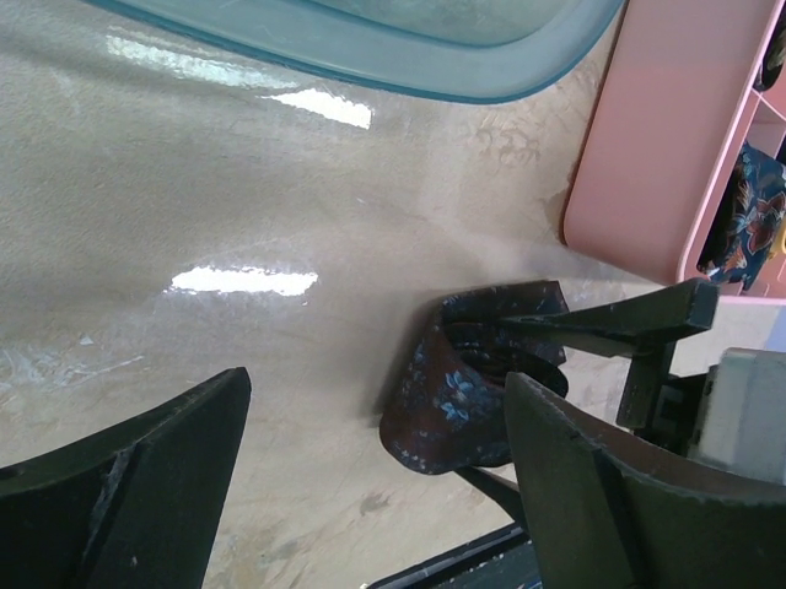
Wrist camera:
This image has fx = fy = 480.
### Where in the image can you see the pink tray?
(651, 147)

